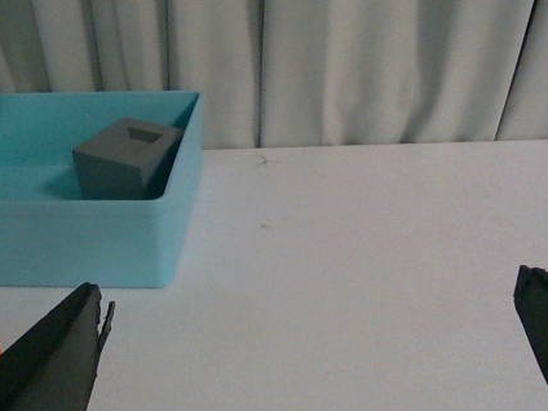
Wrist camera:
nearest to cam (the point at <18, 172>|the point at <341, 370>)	The point at <341, 370>.
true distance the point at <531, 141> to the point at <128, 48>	55.2 cm.
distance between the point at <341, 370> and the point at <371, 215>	21.2 cm.
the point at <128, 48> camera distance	59.3 cm.
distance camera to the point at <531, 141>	72.1 cm.
